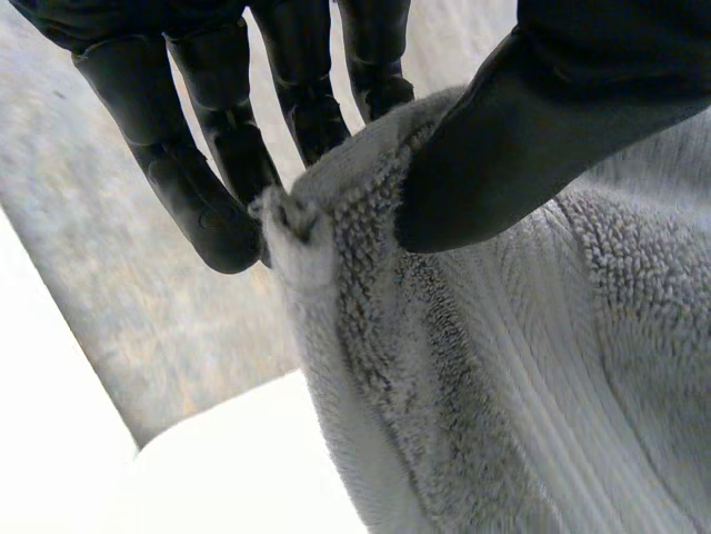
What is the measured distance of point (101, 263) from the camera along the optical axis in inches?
23.15

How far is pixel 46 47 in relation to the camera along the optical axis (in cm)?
53.4

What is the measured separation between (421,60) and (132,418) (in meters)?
0.664

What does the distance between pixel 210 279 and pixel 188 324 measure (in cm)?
7.2

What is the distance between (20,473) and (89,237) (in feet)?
0.965

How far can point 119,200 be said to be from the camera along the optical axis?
0.579 metres

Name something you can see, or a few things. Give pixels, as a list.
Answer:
- towel (533, 391)

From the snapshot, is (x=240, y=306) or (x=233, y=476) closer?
(x=233, y=476)

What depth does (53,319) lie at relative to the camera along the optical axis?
21.91 inches

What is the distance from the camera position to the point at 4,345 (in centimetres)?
46.9

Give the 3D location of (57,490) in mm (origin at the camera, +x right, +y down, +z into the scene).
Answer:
(-305, 224, 441)

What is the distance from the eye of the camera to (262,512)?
15.36 inches

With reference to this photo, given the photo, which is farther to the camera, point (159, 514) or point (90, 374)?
point (90, 374)

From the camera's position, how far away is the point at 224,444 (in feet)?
1.754

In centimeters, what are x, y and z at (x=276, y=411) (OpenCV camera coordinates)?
(-10.4, 18.2, 56.5)

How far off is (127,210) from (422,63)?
460 mm

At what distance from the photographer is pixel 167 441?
605 millimetres
